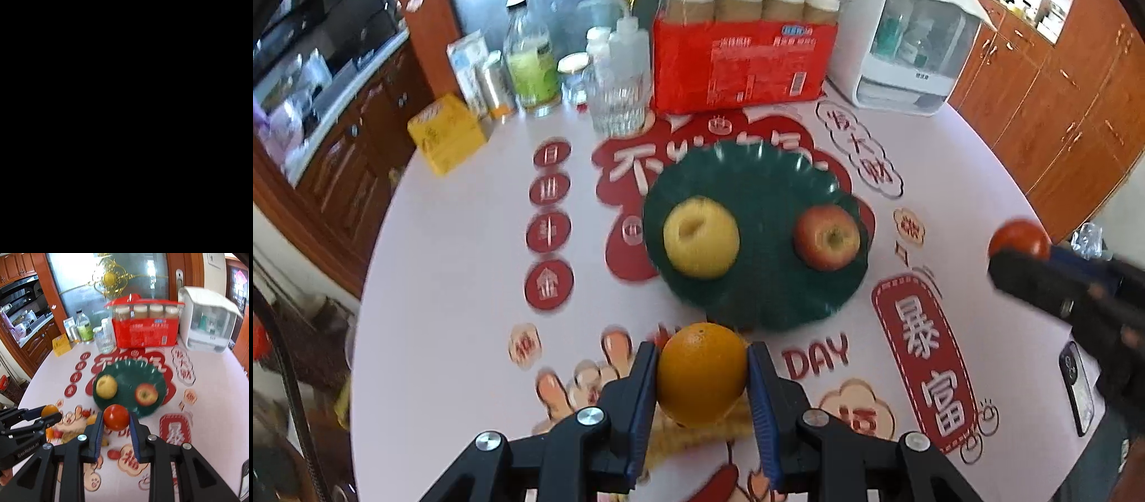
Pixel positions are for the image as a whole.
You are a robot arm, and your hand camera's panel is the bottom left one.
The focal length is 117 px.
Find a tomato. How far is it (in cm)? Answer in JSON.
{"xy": [116, 417], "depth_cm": 10.8}
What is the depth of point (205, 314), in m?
0.31
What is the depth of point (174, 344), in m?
0.48
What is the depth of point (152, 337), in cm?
45.8
